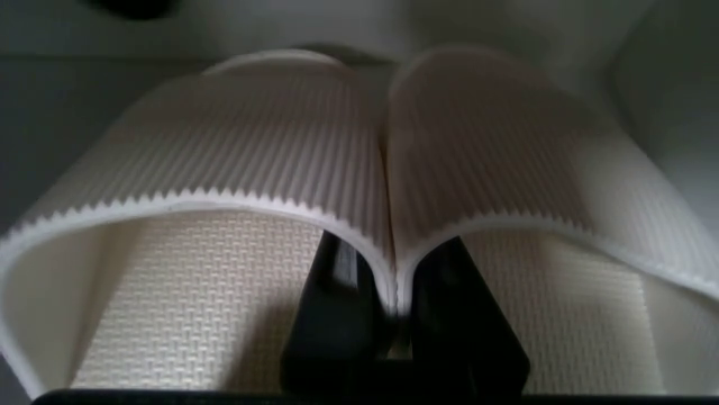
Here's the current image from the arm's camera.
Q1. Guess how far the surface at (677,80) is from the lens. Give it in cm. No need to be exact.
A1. ~15 cm

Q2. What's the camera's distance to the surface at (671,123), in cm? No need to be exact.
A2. ~15 cm

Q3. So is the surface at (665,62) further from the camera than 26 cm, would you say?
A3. no

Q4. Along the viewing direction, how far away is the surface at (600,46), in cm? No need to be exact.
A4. ~18 cm

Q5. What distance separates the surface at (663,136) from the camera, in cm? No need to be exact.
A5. ~15 cm

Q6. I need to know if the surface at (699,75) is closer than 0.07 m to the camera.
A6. no

